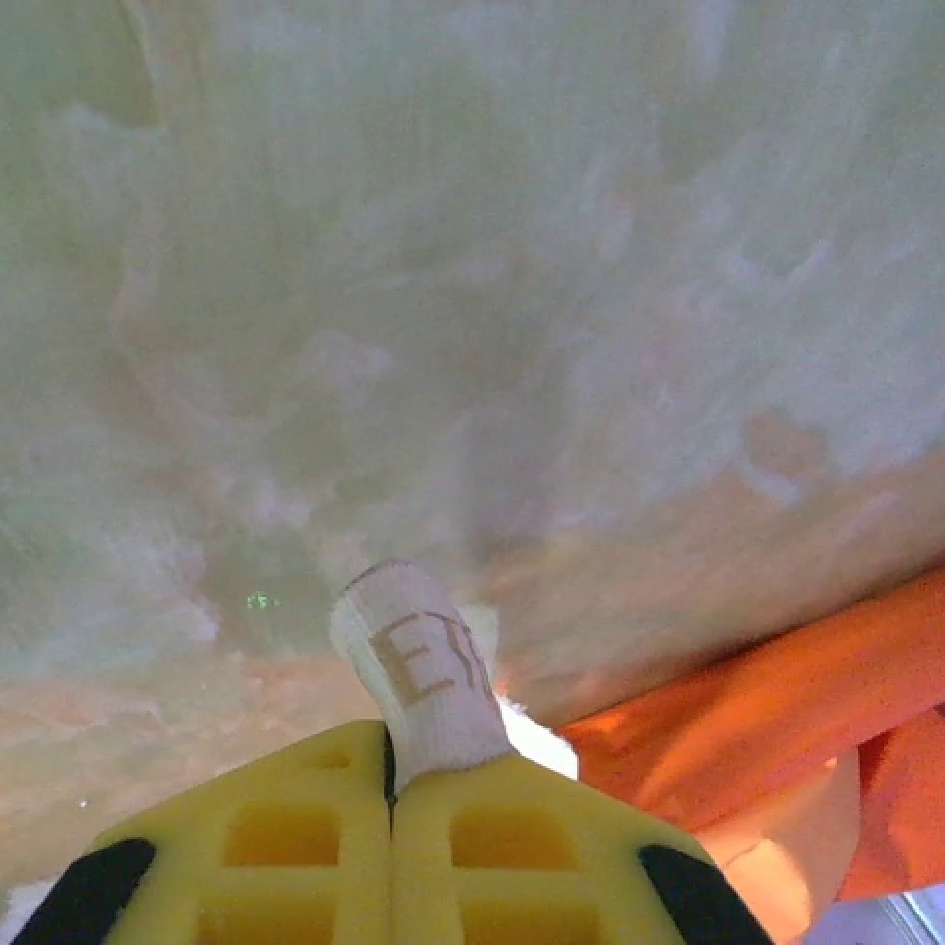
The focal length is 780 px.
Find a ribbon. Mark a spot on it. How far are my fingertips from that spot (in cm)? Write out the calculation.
Where the fingertips would meet: at (392, 714), depth ≈ 9.5 cm
Ribbon: at (418, 668), depth ≈ 7.8 cm
Ahead = object depth − fingertip depth = 7.8 − 9.5 = -1.7 cm
Right of the fingertips ≈ 0.2 cm
Down from the fingertips ≈ -1.0 cm
Distance = √(ahead² + right² + down²) = √((-1.7)² + 0.2² + (-1.0)²) = 2.0 cm
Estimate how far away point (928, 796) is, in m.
0.341
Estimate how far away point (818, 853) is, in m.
0.298
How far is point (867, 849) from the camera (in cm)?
33.1
